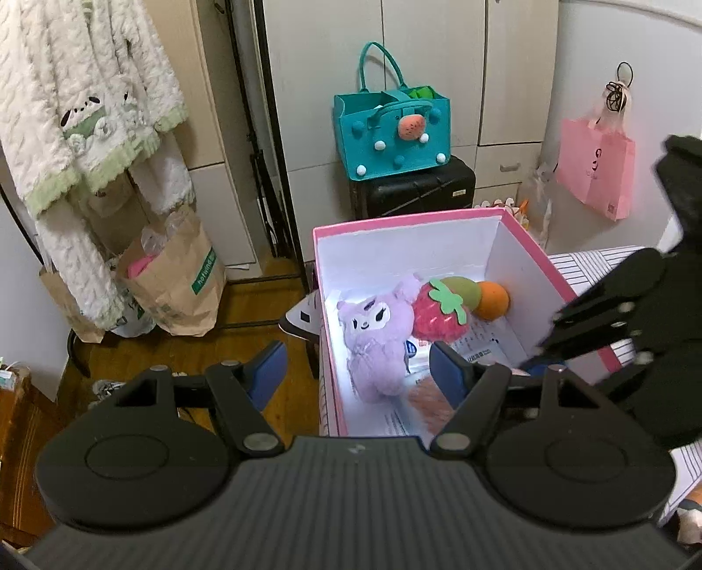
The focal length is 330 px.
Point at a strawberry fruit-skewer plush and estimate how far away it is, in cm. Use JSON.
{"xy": [443, 314], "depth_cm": 28.3}
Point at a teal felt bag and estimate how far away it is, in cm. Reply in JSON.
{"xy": [393, 132], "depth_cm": 75.5}
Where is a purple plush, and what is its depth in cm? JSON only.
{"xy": [373, 338], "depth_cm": 28.5}
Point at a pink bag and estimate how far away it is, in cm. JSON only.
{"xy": [597, 171], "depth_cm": 79.8}
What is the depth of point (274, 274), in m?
1.334
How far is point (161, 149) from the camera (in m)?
0.805
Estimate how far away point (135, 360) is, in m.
1.033
